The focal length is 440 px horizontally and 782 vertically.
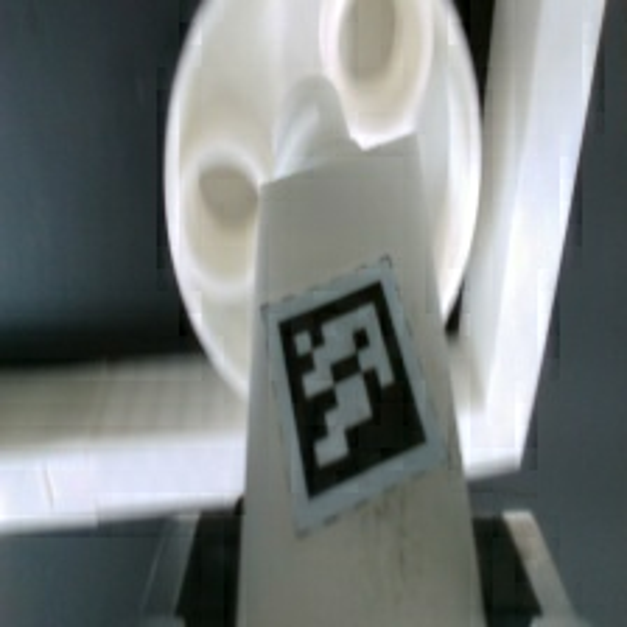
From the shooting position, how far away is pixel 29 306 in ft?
0.57

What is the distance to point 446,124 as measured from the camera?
15.8 centimetres

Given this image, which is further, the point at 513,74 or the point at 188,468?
the point at 188,468

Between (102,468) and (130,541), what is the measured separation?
2.36 inches

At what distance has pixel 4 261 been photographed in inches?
6.59

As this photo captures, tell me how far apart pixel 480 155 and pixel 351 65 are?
0.154ft

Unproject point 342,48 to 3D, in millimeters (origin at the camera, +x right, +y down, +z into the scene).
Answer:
(9, -50, 151)

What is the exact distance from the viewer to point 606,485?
0.772 feet

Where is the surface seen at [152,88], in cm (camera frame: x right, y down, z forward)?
(-5.7, -4.3, 15.4)

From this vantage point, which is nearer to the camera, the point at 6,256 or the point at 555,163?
the point at 555,163

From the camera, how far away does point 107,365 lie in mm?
184

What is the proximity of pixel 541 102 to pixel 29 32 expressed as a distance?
0.542 feet

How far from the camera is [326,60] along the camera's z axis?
15.0cm

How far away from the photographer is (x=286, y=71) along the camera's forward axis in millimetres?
150

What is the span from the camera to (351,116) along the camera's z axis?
0.15m

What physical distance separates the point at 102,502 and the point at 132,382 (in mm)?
28

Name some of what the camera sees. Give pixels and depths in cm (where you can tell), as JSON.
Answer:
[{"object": "seat", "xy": [239, 169], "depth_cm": 15.6}, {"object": "leg", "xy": [351, 365]}]
